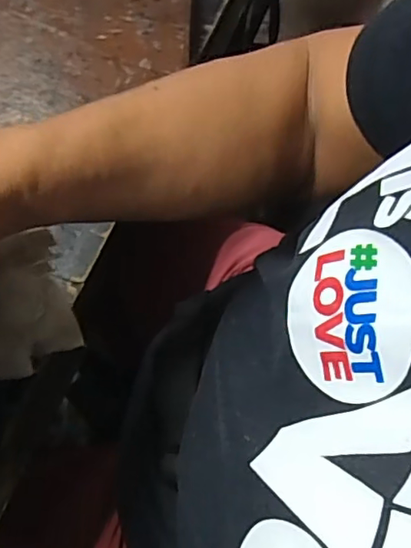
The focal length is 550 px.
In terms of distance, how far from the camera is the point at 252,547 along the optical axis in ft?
0.686

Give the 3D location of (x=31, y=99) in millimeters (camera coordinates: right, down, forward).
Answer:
(-132, -127, 422)

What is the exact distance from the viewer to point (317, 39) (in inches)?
13.15

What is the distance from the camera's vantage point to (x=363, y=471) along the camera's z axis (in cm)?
19.3

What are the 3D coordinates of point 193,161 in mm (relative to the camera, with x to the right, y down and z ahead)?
(-8, -56, 297)

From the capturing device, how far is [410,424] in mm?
199

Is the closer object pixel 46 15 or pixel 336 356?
pixel 336 356

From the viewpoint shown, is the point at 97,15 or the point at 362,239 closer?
the point at 362,239

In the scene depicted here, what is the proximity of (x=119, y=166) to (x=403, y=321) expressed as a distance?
0.493 ft

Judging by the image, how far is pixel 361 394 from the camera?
0.223 meters

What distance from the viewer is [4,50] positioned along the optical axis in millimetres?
439

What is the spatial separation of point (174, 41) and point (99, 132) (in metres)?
0.211

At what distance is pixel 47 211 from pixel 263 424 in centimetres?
14.3

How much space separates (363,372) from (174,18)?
35.3 cm

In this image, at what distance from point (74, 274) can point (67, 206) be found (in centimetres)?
12.1

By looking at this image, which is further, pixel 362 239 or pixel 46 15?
pixel 46 15

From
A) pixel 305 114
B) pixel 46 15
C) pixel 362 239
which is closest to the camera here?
pixel 362 239

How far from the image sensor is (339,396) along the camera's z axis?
0.758ft

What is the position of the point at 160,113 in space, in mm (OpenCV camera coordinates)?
(-25, -80, 296)

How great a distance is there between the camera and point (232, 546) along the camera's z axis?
22.3 centimetres

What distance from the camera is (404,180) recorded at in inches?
8.92

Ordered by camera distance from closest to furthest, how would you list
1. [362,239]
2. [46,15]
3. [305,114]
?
1. [362,239]
2. [305,114]
3. [46,15]

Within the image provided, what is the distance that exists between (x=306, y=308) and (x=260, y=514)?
3.51 inches
